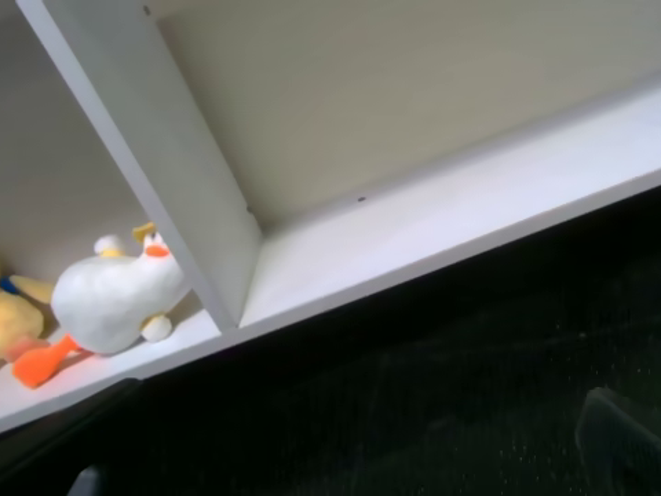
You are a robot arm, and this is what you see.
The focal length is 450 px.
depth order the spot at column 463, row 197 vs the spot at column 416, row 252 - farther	the spot at column 463, row 197
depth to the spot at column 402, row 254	31.9cm
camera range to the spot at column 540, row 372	29.5cm
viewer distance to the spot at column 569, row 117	42.5cm
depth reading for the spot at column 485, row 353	33.1cm
